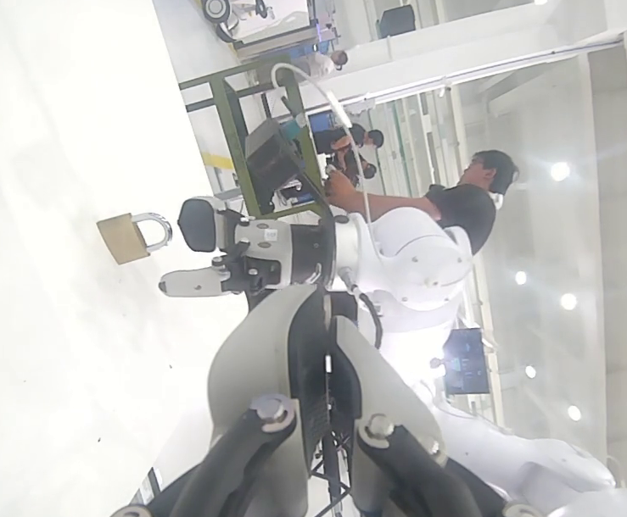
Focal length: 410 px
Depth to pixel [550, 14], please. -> ~10.8ft
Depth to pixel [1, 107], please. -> ~1.0ft
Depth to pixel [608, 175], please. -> ~11.8ft
